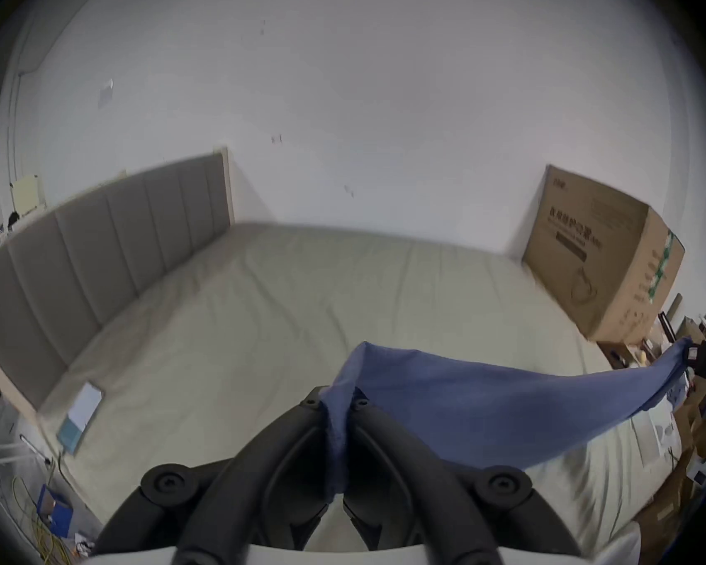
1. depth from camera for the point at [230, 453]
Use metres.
0.26m
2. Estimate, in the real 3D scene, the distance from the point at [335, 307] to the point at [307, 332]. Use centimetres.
11cm
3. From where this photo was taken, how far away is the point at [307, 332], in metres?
0.50m
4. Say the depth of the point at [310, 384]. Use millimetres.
389mm
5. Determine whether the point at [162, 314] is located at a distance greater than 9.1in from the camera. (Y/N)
Y
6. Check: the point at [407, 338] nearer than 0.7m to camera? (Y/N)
Y
